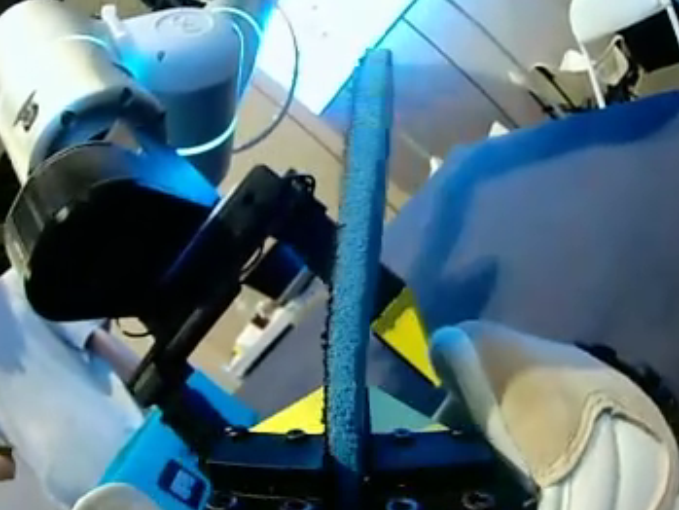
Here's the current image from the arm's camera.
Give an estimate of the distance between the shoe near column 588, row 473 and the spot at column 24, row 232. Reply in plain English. The vector from the shoe near column 588, row 473 to the spot at column 24, row 232 has a length of 166 millimetres.
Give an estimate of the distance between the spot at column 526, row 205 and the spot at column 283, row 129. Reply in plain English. The vector from the spot at column 526, row 205 to the spot at column 283, row 129 has a length of 2010 millimetres.
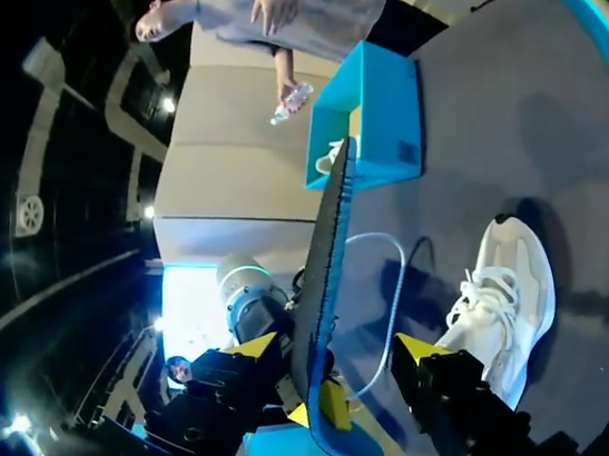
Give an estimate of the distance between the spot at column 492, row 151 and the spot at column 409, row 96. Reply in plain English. The vector from the spot at column 492, row 151 to the spot at column 409, row 96 has a length of 231 millimetres.
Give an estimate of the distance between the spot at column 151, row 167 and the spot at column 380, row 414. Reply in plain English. The vector from the spot at column 151, row 167 to the spot at column 380, row 414 has a length of 5977 millimetres.
